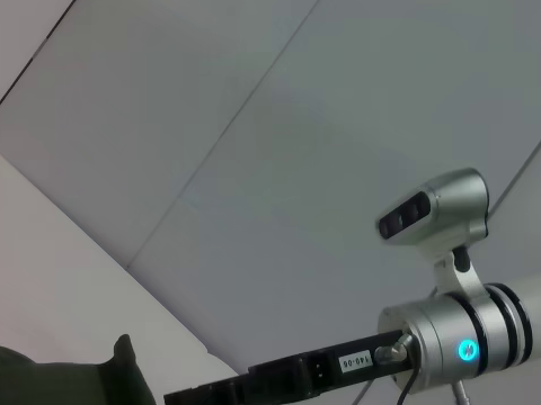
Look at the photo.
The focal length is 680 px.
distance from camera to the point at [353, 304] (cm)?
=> About 89.8 centimeters.
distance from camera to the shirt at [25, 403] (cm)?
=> About 35.8 centimeters.
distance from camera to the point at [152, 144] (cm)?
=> About 105.5 centimeters.
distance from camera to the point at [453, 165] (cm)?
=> About 89.8 centimeters.
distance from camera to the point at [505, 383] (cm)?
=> About 81.8 centimeters.
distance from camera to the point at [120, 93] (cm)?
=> About 109.4 centimeters.
